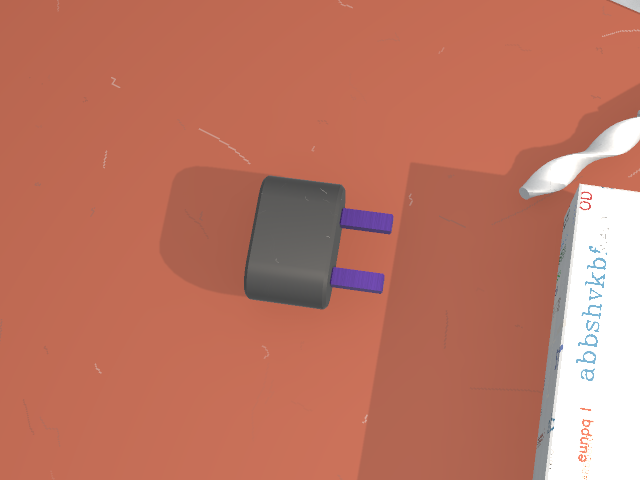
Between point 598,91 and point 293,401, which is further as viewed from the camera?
point 598,91

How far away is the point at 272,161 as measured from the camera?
399mm

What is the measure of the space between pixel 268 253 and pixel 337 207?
29 mm

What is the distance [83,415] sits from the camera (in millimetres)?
375

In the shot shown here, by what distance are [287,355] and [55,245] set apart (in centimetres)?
9.7

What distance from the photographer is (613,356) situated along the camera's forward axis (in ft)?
1.085

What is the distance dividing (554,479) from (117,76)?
0.223 metres

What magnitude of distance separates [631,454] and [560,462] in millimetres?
21

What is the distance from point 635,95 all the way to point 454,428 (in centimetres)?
14.2

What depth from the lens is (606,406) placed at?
0.326 m

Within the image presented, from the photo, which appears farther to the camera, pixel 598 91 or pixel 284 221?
pixel 598 91

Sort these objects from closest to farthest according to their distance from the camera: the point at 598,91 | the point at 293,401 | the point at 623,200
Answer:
the point at 623,200
the point at 293,401
the point at 598,91

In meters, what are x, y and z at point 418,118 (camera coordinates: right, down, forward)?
(0.037, -0.046, 0.399)

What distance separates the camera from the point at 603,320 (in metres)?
0.334

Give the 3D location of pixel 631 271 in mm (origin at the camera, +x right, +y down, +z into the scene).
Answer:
(99, 10, 338)

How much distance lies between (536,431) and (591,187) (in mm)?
85

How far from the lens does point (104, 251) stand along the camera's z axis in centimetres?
39.3

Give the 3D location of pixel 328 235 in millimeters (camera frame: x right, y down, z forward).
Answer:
(3, -2, 364)

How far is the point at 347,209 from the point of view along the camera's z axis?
0.377 meters

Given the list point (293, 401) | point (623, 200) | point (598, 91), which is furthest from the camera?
point (598, 91)

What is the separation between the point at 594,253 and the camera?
1.119 ft

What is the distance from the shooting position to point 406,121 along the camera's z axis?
0.400 m
